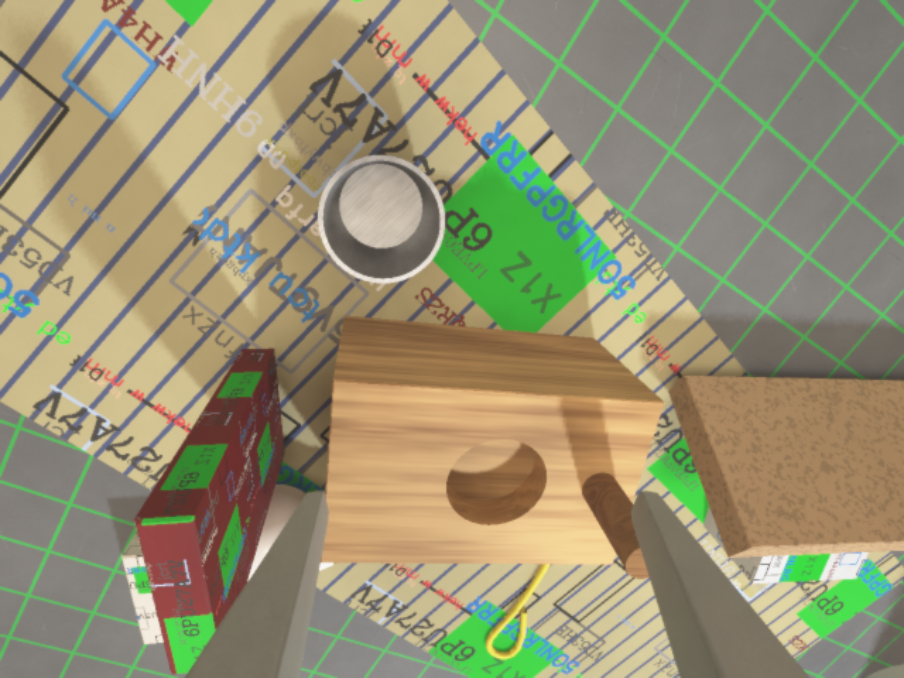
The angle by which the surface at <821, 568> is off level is 0 degrees.
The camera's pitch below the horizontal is 67 degrees.
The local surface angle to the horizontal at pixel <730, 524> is 90 degrees.
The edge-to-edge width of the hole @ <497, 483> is 40 millimetres.
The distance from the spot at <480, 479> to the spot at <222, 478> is 103 millimetres.
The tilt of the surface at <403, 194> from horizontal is 0 degrees.
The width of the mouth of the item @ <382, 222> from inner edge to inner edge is 41 millimetres.
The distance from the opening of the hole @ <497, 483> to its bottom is 15 millimetres.
